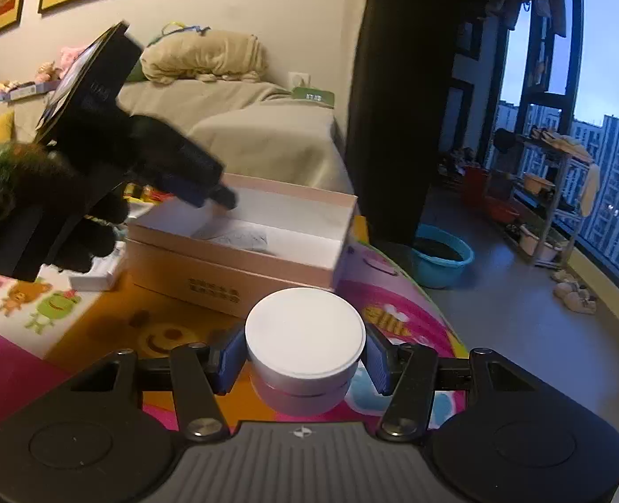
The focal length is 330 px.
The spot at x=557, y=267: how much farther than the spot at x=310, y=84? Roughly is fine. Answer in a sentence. It's 0.5 m deeper.
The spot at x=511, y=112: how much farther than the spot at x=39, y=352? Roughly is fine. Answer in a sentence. It's 2.5 m deeper.
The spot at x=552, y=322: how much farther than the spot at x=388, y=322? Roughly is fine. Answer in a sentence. It's 0.9 m deeper.
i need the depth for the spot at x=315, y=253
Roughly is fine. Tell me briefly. Depth: 0.4 m.
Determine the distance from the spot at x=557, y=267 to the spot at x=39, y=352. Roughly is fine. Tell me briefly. 2.4 m or so.
